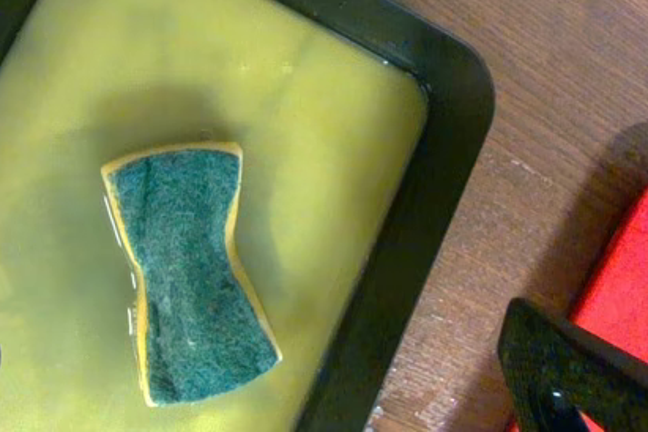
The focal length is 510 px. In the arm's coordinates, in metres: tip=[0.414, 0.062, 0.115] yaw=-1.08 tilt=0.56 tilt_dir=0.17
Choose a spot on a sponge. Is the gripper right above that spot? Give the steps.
Sponge: pixel (207, 347)
Spot straight below the gripper: (200, 260)
Error right in the image ≈ 0.003 m
Error up in the image ≈ -0.031 m
Image right, in the arm's axes = (cos(yaw), sin(yaw)) = (cos(-1.08), sin(-1.08)) = (0.471, -0.882)
Image up, in the arm's axes = (-sin(yaw), cos(yaw)) = (0.882, 0.471)
Move = error right × image right + error up × image up = 0.003 × (0.471, -0.882) + (-0.031) × (0.882, 0.471) = (-0.026, -0.017) m
Target = tip + move = (0.414, 0.062) + (-0.026, -0.017) = (0.388, 0.045) m
Length of the move = √((-0.026)² + (-0.017)²) = 0.031 m
Lined up (within 0.02 m)? 0.031 ≥ 0.02, so no
